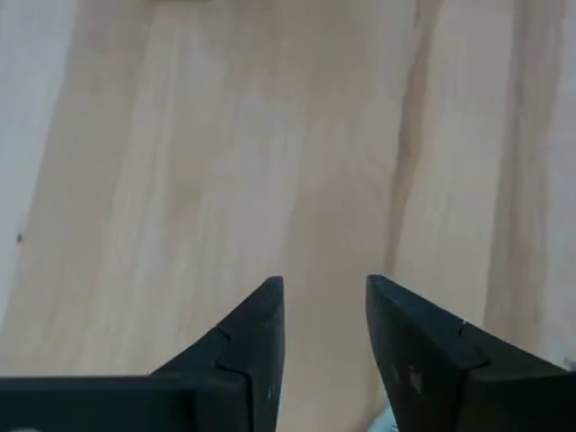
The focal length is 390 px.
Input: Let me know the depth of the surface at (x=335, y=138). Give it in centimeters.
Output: 19 cm
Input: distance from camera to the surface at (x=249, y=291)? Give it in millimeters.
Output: 182 mm
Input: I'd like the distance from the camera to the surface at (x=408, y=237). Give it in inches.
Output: 7 in
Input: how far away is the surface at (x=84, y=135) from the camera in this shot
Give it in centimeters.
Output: 20 cm
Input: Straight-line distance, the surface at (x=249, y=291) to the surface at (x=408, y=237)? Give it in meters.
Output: 0.08 m
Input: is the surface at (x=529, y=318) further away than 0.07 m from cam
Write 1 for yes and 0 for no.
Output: 1
